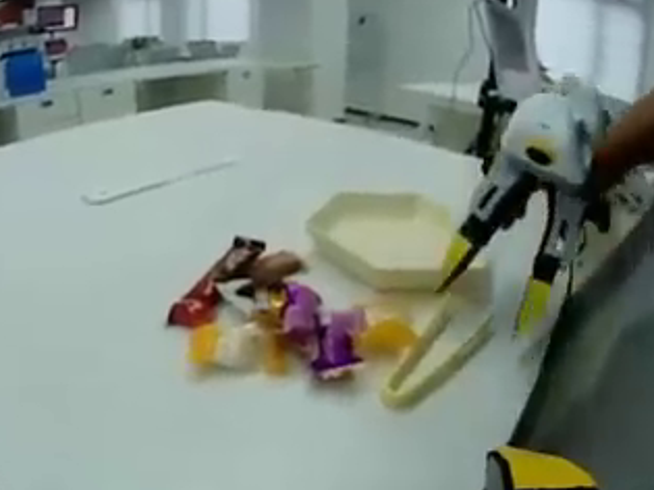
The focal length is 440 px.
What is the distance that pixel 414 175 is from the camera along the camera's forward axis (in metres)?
0.788

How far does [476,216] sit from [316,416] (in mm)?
213

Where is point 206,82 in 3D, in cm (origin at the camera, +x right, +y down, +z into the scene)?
(-88.0, -127.2, 314.1)

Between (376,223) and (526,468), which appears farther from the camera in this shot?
(376,223)

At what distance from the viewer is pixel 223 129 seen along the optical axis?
3.359 ft

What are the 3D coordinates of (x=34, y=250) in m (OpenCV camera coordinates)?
(-0.337, 0.002, 0.430)

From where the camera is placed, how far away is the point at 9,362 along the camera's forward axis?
27.0cm

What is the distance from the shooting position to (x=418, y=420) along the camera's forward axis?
28.0 cm

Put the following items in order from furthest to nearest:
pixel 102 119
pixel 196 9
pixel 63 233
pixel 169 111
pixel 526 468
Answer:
pixel 196 9 > pixel 102 119 > pixel 169 111 > pixel 63 233 > pixel 526 468

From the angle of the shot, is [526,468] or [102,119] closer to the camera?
[526,468]

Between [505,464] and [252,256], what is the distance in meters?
0.332

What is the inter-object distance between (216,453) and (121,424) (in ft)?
0.221

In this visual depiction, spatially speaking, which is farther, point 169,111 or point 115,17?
point 115,17

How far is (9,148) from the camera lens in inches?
34.28

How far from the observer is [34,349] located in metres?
0.287

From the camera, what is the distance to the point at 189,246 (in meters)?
0.472

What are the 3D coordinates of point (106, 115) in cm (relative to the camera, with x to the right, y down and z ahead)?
(-128.3, -80.6, 232.0)

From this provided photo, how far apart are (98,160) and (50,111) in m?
1.740

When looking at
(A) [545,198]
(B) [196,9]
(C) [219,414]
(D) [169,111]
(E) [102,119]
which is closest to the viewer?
(C) [219,414]

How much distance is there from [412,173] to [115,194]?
0.514 metres

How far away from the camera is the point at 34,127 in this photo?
6.389 ft

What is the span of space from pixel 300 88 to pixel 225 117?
11.182ft

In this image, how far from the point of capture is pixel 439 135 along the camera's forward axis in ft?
8.174
